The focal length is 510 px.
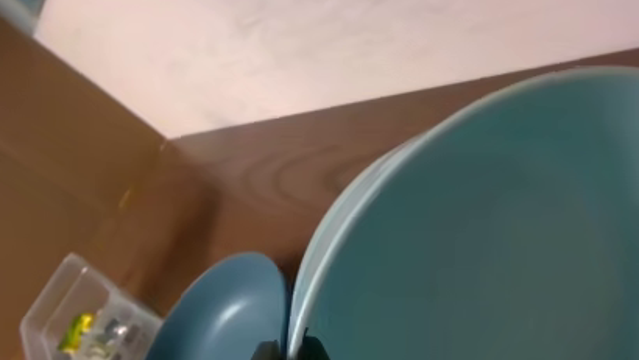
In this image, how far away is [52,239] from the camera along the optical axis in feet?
3.33

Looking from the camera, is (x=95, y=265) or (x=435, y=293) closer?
(x=435, y=293)

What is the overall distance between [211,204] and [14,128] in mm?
541

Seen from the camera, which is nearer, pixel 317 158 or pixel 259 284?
pixel 259 284

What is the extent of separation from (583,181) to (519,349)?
0.05 m

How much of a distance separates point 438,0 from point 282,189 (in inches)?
11.12

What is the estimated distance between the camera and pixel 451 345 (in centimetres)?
13.3

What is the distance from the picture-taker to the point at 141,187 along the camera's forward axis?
107.9 cm

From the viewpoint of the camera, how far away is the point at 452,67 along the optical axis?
45.5cm

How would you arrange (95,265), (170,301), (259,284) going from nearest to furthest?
(259,284)
(170,301)
(95,265)

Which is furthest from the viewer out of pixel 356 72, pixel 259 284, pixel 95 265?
pixel 95 265

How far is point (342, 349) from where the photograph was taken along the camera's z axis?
0.393 feet

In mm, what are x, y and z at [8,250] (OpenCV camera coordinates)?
(-630, 142, 966)

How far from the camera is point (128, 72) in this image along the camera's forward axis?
2.962 feet

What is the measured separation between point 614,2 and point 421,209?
28.0cm

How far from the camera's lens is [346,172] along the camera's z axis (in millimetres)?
515

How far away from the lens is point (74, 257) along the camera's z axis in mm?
738

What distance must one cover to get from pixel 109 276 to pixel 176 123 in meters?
0.34

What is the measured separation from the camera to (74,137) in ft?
3.42

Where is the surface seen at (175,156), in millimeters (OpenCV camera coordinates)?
(-298, -48, 1022)

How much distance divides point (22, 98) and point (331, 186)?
78.5 cm

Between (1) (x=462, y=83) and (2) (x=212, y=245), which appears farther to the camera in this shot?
(2) (x=212, y=245)

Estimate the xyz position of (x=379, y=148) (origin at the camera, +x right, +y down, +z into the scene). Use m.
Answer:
(0.057, -0.030, 0.497)
